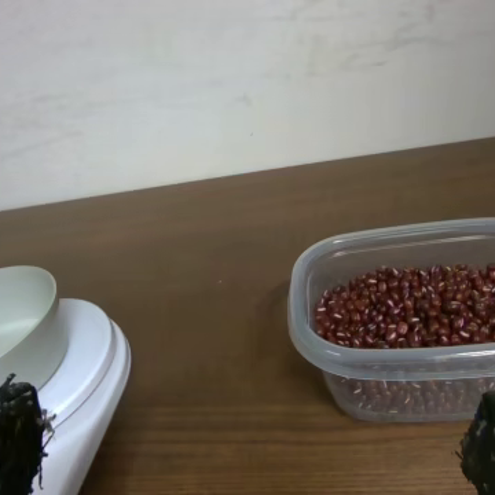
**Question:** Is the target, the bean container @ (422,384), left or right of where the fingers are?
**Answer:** For the bean container @ (422,384), it's right.

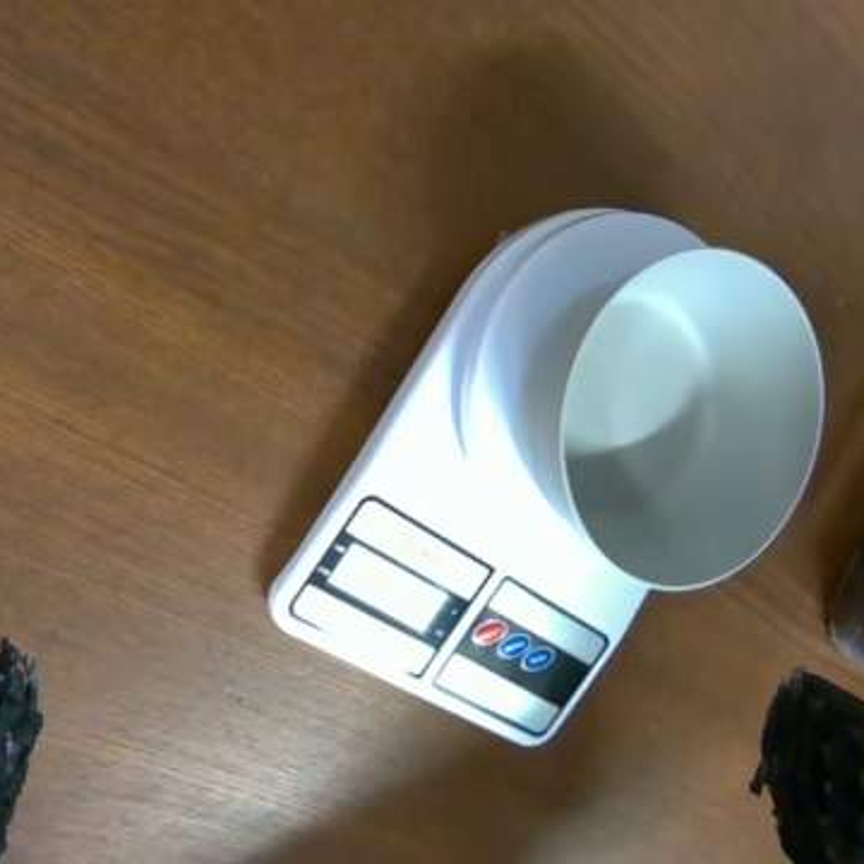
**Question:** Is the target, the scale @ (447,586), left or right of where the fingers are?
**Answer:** For the scale @ (447,586), it's right.

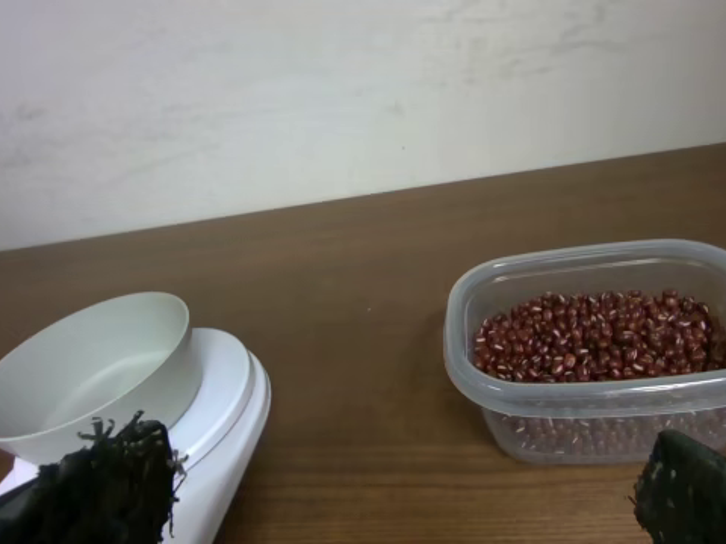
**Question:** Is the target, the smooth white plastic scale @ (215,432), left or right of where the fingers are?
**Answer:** For the smooth white plastic scale @ (215,432), it's left.

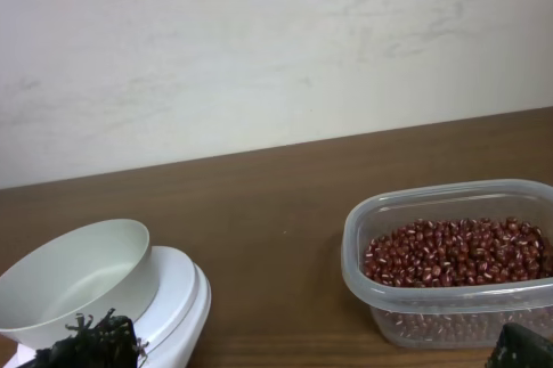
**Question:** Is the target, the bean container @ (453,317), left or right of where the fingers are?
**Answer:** For the bean container @ (453,317), it's right.

